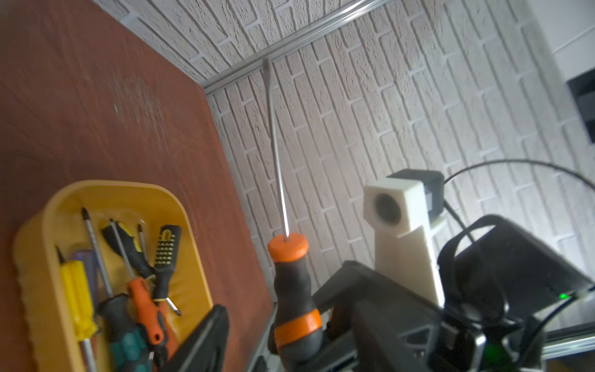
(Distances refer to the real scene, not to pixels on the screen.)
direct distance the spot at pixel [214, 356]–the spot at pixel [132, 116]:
43.2 centimetres
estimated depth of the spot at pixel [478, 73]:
56.5 centimetres
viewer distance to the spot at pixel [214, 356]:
7.6 centimetres
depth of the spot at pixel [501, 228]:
16.1 centimetres
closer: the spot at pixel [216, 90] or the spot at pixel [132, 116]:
the spot at pixel [132, 116]
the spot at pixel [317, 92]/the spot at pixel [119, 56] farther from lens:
the spot at pixel [317, 92]
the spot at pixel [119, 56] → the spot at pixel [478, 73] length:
84.8 centimetres
